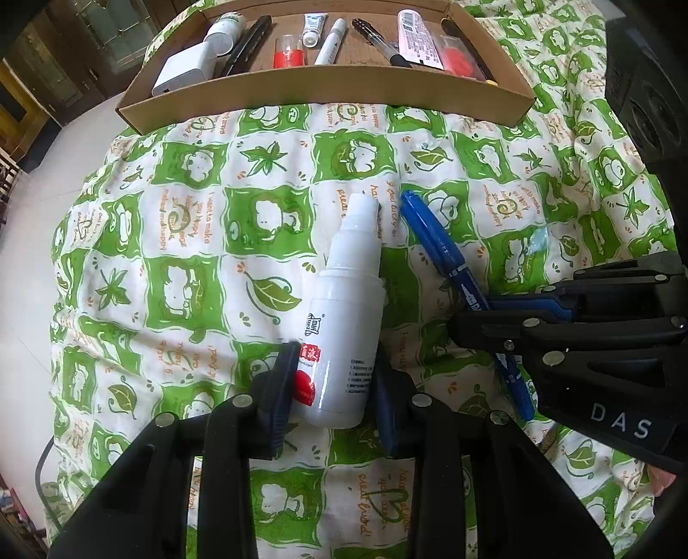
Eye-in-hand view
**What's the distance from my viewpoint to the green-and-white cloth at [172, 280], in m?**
Roughly 0.111 m.

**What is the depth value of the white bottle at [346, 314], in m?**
Roughly 0.093 m.

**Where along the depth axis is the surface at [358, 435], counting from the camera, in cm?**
Roughly 9.6 cm.

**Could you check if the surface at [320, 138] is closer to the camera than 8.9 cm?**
No.

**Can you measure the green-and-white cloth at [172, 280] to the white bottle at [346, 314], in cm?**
Roughly 8.4 cm.

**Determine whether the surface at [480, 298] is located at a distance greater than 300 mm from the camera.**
No.

